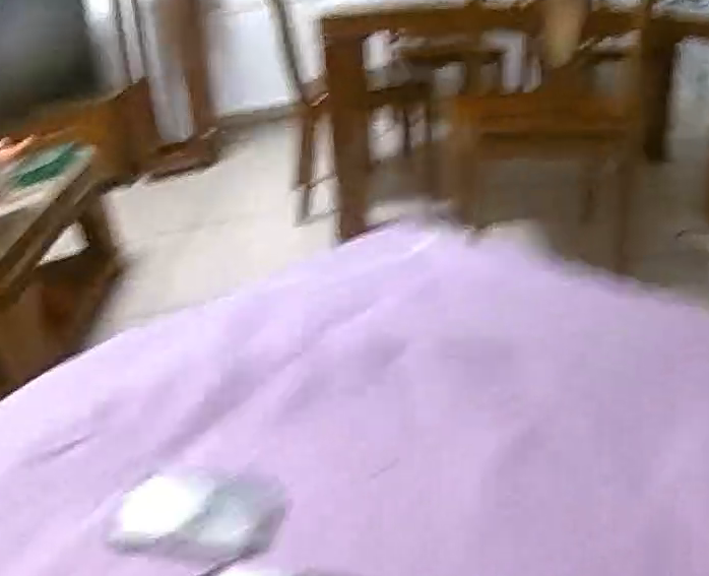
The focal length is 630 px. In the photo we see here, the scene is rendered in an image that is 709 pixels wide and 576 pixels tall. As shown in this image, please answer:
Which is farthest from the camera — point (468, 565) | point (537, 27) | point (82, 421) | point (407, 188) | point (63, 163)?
point (407, 188)

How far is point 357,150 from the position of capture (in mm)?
1973

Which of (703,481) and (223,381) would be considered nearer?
(703,481)

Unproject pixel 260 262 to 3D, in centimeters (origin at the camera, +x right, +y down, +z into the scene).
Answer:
(-31.2, -9.2, 208.3)

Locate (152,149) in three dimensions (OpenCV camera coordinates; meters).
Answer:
(-1.071, -0.761, 3.154)

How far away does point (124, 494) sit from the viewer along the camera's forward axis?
0.23m

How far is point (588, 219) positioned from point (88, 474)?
2.09m

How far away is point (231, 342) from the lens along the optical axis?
0.29 meters

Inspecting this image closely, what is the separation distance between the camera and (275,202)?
2.52 meters

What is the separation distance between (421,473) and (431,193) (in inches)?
87.45

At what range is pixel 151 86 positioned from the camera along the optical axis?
314.7cm

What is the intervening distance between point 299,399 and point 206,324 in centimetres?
7.8

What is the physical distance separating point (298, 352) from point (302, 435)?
0.05 meters

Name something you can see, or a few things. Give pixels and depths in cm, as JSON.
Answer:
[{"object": "plain lilac-purple cloth", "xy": [514, 459], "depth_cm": 21.2}]

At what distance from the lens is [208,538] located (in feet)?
0.67

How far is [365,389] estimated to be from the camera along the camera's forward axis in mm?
257

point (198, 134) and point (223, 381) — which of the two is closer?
point (223, 381)

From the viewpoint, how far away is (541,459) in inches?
8.26
